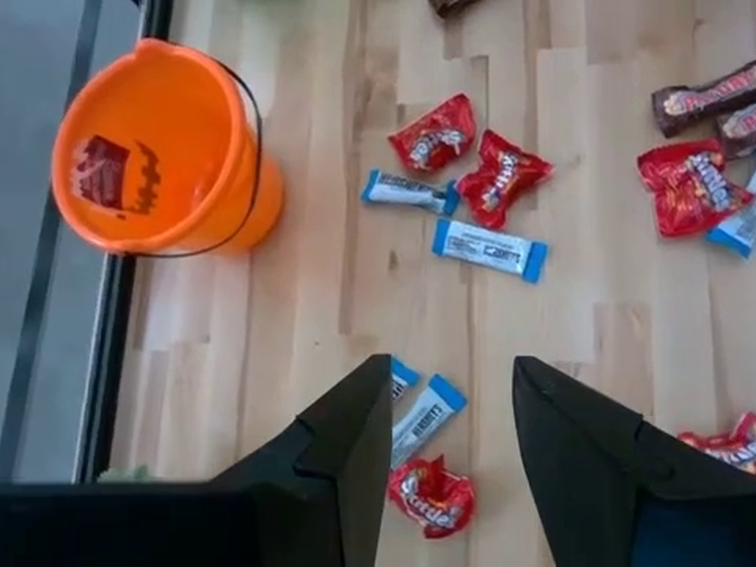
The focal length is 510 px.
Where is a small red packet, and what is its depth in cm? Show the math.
Position in the image: (698, 197)
Edges: (683, 144), (711, 227)
Span in pixels = √((711 − 683)² + (227 − 144)²) = 88 px
Real span ≈ 6.9 cm
Depth = focal length × real span ÷ span in pixels = 510 × 6.9 ÷ 88 = 40.0 cm
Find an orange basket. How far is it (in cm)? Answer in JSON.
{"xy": [153, 174], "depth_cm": 47.8}
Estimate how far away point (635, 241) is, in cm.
41.8
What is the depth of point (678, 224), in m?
0.40
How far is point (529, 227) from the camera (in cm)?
44.1
